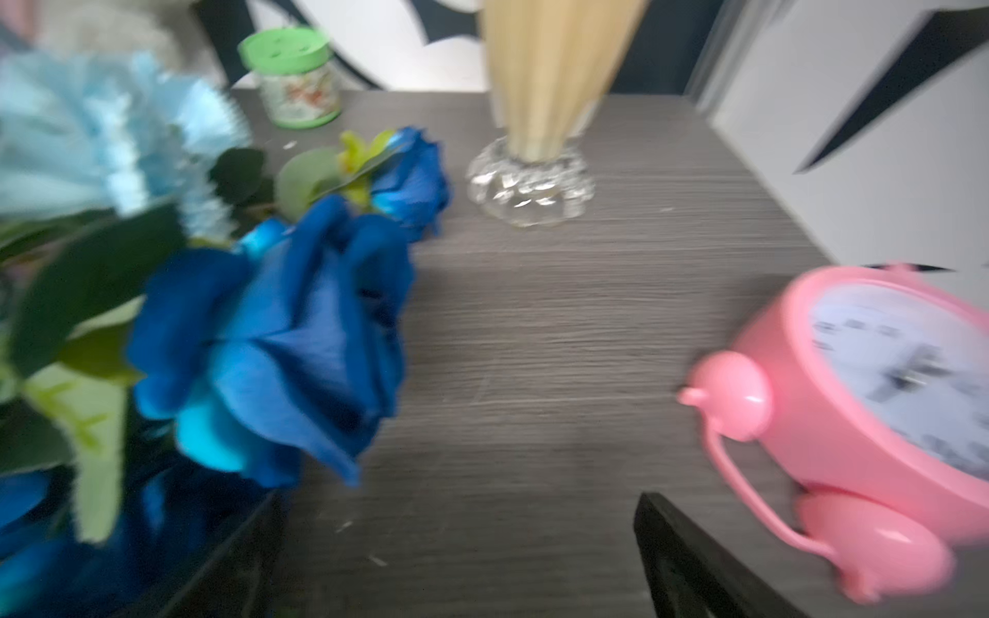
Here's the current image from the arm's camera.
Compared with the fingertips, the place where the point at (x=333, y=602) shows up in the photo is lower.
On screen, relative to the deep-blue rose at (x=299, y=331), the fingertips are lower.
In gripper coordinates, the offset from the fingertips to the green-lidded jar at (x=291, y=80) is 6.0 in left, 4.7 in up and 10.5 in forward.
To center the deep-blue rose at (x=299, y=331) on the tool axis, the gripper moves 1.6 in left and 1.9 in up.
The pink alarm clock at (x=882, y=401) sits 6.7 in from the gripper's fingertips.
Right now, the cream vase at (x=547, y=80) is 7.3 in from the gripper tips.
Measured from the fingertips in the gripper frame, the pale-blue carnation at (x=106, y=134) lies 4.3 in left, 3.4 in up and 1.9 in forward.
